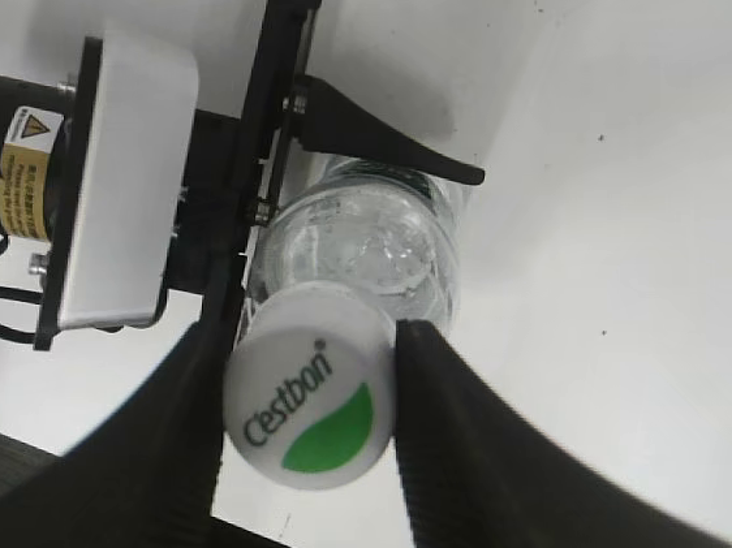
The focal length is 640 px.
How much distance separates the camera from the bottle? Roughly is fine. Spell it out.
Sixteen centimetres

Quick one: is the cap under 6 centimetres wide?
Yes

